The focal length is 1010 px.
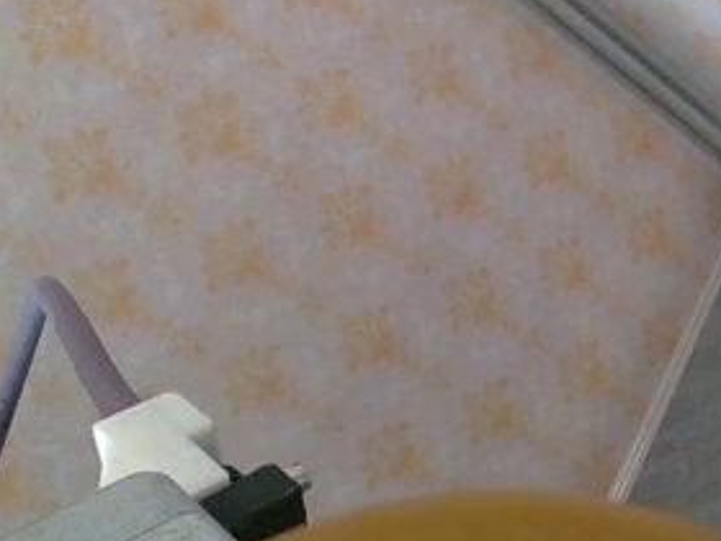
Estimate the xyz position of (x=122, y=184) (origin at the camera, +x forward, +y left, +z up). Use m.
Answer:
(0.749, 0.164, 0.061)

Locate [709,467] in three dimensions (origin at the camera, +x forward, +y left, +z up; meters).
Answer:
(0.698, -0.251, -0.143)

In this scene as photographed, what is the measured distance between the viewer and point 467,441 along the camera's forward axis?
82.8 cm

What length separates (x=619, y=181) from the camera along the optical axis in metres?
0.878

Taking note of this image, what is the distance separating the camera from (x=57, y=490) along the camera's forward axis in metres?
0.728

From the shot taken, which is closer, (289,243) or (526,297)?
(289,243)

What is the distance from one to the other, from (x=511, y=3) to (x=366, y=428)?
0.374m

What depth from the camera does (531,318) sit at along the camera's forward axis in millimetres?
848

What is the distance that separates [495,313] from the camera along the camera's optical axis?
83.7cm

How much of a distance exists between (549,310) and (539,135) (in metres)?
0.151

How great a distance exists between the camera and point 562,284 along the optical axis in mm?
859

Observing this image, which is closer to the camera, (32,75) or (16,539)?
(16,539)

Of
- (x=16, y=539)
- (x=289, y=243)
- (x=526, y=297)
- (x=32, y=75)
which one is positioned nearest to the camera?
(x=16, y=539)

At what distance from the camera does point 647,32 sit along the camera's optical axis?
84.6 centimetres

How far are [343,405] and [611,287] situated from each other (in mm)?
262

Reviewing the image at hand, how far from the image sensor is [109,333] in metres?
0.743

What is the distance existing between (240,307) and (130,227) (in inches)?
3.79

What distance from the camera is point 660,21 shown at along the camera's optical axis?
2.703 ft

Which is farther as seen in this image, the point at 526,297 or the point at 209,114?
the point at 526,297

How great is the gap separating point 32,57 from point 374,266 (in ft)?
0.927

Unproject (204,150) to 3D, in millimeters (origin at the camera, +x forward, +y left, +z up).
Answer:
(767, 111, 88)

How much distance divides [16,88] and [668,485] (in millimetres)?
539

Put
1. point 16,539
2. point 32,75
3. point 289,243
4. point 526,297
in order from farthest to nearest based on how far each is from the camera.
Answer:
point 526,297 > point 289,243 > point 32,75 > point 16,539
